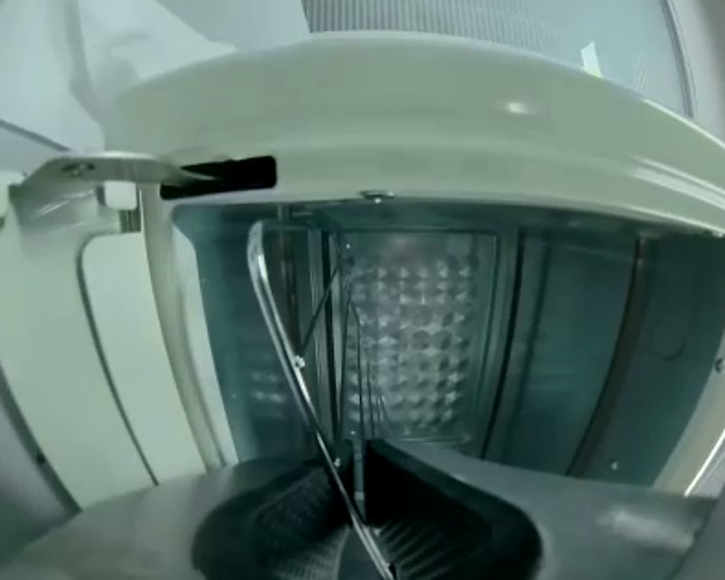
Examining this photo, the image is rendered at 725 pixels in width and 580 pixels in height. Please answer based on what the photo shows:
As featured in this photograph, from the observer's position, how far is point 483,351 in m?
0.311

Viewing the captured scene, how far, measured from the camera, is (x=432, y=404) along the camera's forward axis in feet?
1.108

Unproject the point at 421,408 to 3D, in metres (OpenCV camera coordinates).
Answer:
(0.077, 0.153, 0.339)

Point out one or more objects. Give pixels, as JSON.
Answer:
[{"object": "wire rack", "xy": [289, 356]}]

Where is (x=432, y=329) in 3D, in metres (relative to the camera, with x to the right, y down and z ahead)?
(0.080, 0.045, 0.311)

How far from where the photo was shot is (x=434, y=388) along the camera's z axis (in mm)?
331

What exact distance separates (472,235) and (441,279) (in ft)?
0.189

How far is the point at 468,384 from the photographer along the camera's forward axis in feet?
1.083

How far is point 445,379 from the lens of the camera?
32.8cm

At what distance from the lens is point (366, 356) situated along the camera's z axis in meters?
0.316

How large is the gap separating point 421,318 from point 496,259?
10.4 centimetres

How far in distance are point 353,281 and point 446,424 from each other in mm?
235

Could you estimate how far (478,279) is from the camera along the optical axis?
0.295m

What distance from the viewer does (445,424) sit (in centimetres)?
34.6
